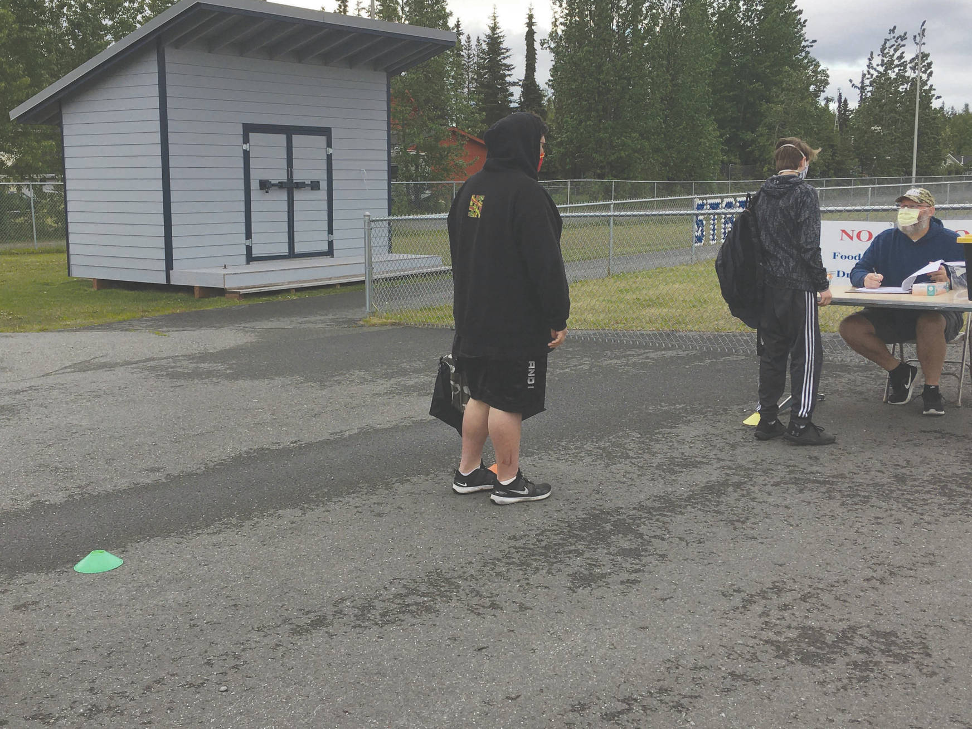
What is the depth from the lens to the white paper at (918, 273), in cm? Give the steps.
Opposite edges: (901, 290), (943, 260)
Physical size across the view ≈ 35.6 cm
Size in the image = √((943 - 901)² + (290 - 260)²) = 52 px
Focal length ≈ 950 px
Distance = focal length × physical size / size in the image = 950 × 35.6 / 52 = 650.4 cm
